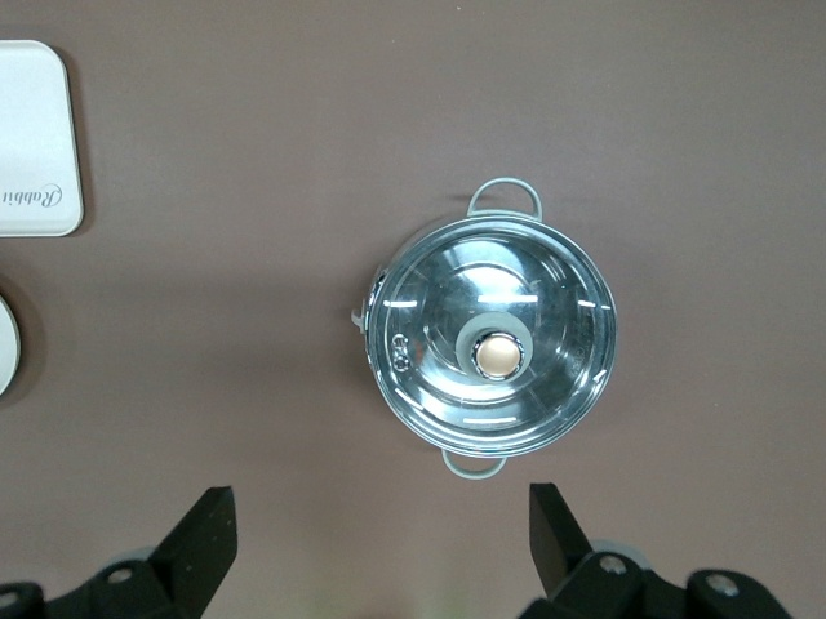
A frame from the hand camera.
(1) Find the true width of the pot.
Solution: 0.239 m
